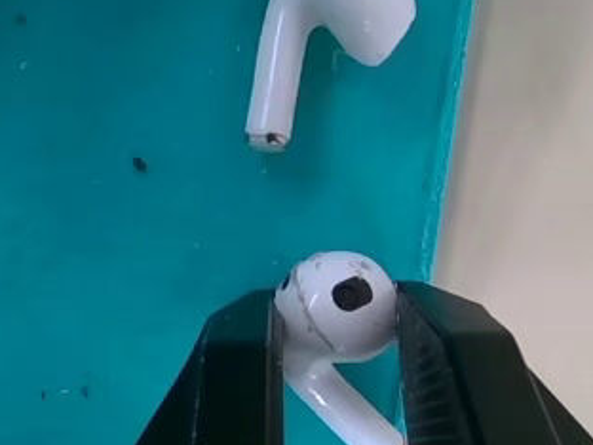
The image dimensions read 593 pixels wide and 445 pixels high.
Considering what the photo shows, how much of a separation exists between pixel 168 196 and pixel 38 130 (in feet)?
0.073

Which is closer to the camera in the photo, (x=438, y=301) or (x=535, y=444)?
(x=535, y=444)

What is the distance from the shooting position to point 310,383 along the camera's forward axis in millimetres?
103

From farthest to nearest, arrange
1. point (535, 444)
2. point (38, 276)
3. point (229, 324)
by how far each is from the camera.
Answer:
point (38, 276)
point (229, 324)
point (535, 444)

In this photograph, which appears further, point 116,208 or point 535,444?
point 116,208

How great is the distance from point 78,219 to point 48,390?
2.8 centimetres

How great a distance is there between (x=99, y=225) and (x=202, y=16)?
0.036 meters

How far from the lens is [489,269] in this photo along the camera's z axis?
132 mm

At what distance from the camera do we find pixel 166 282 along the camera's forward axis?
11.8 centimetres

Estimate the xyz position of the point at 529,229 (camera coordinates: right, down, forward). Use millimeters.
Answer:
(41, 1, 133)

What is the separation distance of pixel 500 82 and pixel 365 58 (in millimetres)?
32

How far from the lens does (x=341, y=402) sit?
10.6 centimetres

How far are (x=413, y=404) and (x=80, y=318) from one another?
0.056 m

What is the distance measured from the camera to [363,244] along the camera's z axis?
0.122 m

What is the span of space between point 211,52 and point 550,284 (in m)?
0.072

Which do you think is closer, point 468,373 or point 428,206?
point 468,373

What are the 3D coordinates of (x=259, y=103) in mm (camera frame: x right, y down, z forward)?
(-5, -17, 109)

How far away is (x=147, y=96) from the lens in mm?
117

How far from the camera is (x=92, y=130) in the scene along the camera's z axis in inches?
4.59

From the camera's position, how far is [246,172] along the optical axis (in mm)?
119

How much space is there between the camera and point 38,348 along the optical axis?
0.117 metres

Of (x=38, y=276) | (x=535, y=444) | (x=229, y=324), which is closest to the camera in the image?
(x=535, y=444)

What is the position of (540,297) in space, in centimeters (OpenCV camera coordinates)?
(4.4, 1.3, 13.4)
